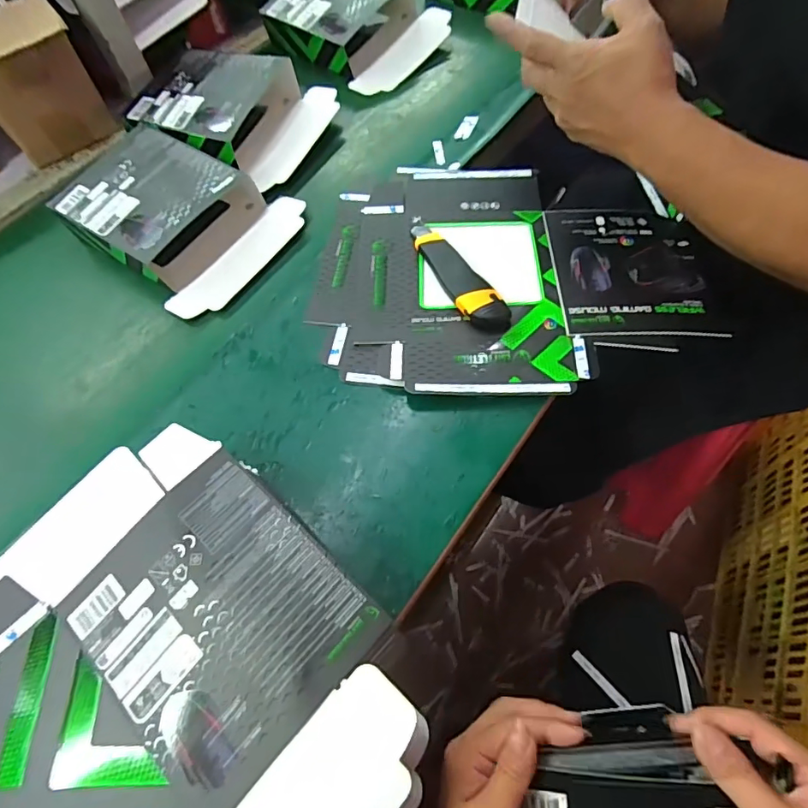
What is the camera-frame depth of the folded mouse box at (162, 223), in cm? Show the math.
Opposite edges: (105, 151), (259, 274)
Physical span across the view ~ 23.0 cm
Apparent span = sqrt((259 - 105)**2 + (274 - 151)**2) = 197 px
Focal length ~ 500 px
Depth = focal length * physical span / apparent span = 500 * 23.0 / 197 = 58.4 cm
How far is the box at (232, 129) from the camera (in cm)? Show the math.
Opposite edges: (171, 70), (315, 144)
Physical span across the view ~ 21.5 cm
Apparent span = sqrt((315 - 171)**2 + (144 - 70)**2) = 162 px
Depth = focal length * physical span / apparent span = 500 * 21.5 / 162 = 66.4 cm
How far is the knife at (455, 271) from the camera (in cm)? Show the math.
Opposite edges: (410, 230), (507, 328)
Physical span across the view ~ 13.9 cm
Apparent span = sqrt((507 - 410)**2 + (328 - 230)**2) = 138 px
Depth = focal length * physical span / apparent span = 500 * 13.9 / 138 = 50.4 cm
